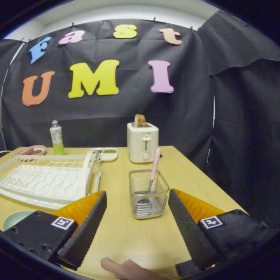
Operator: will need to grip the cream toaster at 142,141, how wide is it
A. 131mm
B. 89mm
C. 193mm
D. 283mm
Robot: A
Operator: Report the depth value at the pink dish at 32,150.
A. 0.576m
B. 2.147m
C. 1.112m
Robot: A
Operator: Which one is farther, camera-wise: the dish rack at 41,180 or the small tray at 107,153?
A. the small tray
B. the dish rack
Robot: A
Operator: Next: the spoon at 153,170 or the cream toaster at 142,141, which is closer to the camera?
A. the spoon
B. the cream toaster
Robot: A
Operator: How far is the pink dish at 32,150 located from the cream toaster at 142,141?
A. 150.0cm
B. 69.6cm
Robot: B
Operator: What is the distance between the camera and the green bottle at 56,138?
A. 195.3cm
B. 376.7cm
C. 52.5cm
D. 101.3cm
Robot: C
